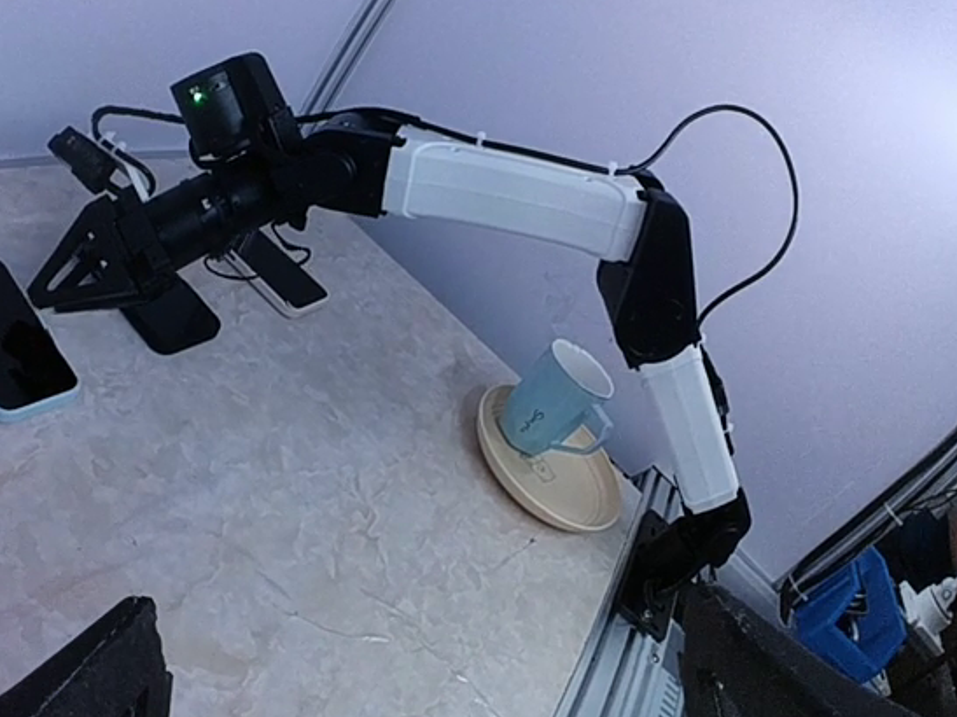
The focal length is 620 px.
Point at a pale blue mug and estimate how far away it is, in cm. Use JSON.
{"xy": [558, 396], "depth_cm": 60.1}
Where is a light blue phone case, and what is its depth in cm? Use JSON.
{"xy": [6, 415], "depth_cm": 34.0}
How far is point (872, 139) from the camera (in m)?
0.583
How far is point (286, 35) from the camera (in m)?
0.765
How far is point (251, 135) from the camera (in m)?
0.398
